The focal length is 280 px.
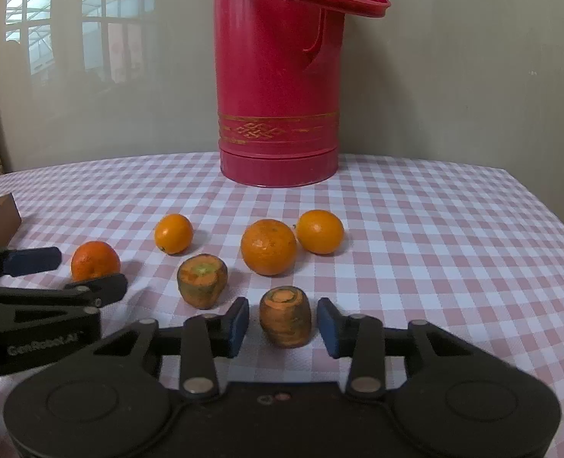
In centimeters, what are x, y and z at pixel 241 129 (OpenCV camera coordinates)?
(-4.3, -10.7, 29.1)

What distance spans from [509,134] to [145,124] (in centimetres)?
64.9

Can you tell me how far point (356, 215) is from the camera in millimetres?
264

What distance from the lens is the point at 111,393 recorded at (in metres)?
0.046

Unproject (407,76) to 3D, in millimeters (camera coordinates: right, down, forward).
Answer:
(188, -230, 354)

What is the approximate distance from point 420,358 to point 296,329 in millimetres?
73

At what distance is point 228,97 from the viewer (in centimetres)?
28.5

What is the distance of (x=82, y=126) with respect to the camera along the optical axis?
0.440 m

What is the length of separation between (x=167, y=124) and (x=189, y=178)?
6.56 inches

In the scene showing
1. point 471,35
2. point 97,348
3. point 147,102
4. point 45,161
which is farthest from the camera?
point 45,161

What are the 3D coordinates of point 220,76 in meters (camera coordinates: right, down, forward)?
(-0.069, -0.172, 0.283)

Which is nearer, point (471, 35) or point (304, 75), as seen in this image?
point (304, 75)

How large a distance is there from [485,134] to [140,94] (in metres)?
0.595

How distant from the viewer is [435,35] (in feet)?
1.008

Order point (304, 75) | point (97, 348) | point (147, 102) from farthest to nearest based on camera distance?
1. point (147, 102)
2. point (304, 75)
3. point (97, 348)

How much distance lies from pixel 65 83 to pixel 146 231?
17.68 inches

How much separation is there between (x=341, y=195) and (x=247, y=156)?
109 millimetres

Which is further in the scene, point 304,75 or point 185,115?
point 185,115

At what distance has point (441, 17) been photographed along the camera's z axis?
0.289 meters

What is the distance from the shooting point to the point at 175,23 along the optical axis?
33.7 centimetres

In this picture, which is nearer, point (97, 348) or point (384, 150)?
point (97, 348)

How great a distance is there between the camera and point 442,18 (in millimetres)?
288

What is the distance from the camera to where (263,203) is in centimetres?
28.5
